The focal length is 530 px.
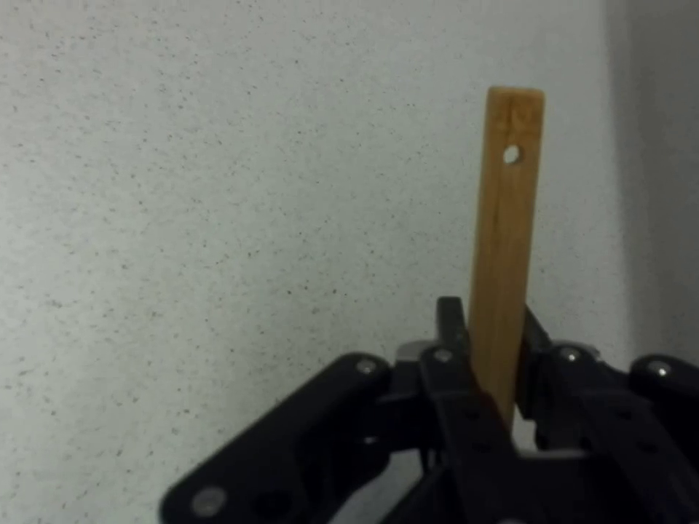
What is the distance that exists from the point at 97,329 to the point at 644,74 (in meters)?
0.571

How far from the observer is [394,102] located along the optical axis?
382 millimetres

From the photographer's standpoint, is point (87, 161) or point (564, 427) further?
point (87, 161)

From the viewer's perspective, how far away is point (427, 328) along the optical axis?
328mm

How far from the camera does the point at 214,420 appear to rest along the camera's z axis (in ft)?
0.831

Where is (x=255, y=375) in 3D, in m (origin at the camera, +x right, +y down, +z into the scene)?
(-0.046, 0.057, 0.269)

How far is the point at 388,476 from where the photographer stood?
0.923 feet

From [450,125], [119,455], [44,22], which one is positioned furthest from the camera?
[450,125]

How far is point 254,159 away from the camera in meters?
0.310

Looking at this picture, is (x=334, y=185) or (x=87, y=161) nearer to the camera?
(x=87, y=161)

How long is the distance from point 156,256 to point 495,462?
22.0cm

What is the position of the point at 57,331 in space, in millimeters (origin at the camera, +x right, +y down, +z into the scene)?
(-125, 30, 236)

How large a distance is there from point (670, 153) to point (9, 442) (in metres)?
0.556

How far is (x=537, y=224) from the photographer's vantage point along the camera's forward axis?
0.411 meters

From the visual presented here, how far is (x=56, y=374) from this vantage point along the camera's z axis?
0.231m

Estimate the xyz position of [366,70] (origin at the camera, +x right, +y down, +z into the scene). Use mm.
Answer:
(12, -136, 379)

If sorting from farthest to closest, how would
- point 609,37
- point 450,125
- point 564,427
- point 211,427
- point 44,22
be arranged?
point 609,37, point 450,125, point 44,22, point 211,427, point 564,427

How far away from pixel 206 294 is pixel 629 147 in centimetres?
43.9

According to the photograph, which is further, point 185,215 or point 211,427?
point 185,215

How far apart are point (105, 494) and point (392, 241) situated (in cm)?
20.2

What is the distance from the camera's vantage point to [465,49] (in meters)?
0.446

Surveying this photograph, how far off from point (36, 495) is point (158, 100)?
0.643ft

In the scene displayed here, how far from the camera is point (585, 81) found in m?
0.520
